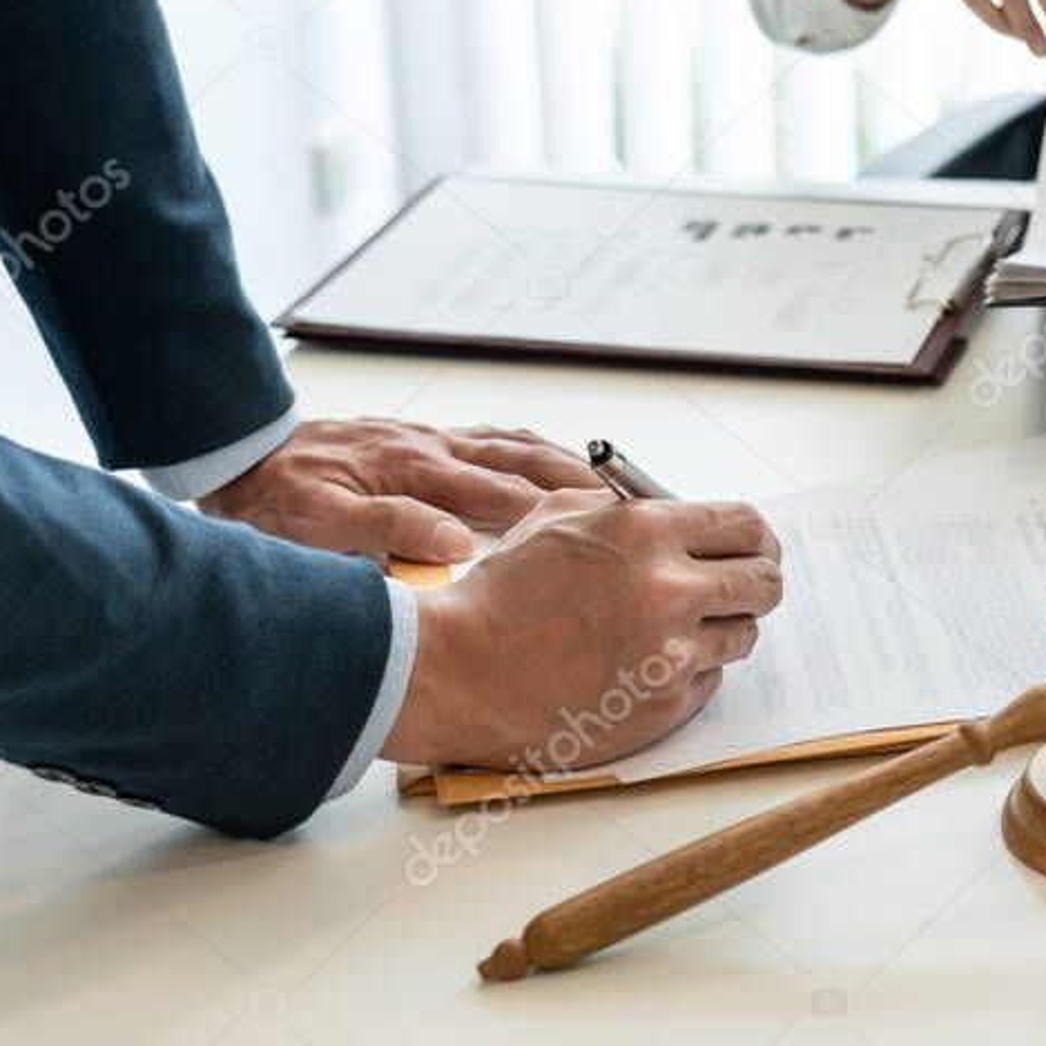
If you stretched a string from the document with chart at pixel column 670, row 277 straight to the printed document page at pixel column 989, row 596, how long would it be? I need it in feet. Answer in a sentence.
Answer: The real-world distance between the document with chart at pixel column 670, row 277 and the printed document page at pixel column 989, row 596 is approximately 1.4 feet.
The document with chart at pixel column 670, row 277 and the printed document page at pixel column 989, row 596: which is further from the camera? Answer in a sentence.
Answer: Checking the document with chart at pixel column 670, row 277 against the printed document page at pixel column 989, row 596, the farther from the camera turns out to be the document with chart.
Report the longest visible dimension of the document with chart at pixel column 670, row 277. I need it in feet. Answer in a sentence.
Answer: The real-world length of the document with chart at pixel column 670, row 277 comes to approximately 1.0 feet.
